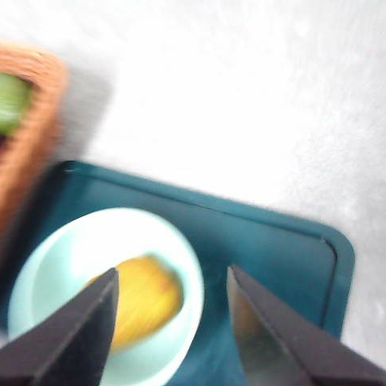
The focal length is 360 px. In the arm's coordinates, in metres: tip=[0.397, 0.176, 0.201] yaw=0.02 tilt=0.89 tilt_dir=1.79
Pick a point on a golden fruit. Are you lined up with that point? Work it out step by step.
Golden fruit: at (145, 298)
Going straight down, the gripper lands at: (224, 338)
Error right in the image ~ -0.048 m
Error up in the image ~ 0.021 m
Image right, in the arm's axes = (cos(yaw), sin(yaw)) = (cos(0.02), sin(0.02)) = (1.000, 0.020)
Image up, in the arm's axes = (-sin(yaw), cos(yaw)) = (-0.020, 1.000)
Move = error right * image right + error up * image up = -0.048 * (1.000, 0.020) + 0.021 * (-0.020, 1.000) = (-0.048, 0.020) m
Target = tip + move = (0.397, 0.176) + (-0.048, 0.020) = (0.349, 0.196) m
Distance to move = sqrt((-0.048)**2 + 0.020**2) = 0.052 m
Lined up (within 0.02 m)? 0.052 >= 0.02, so no
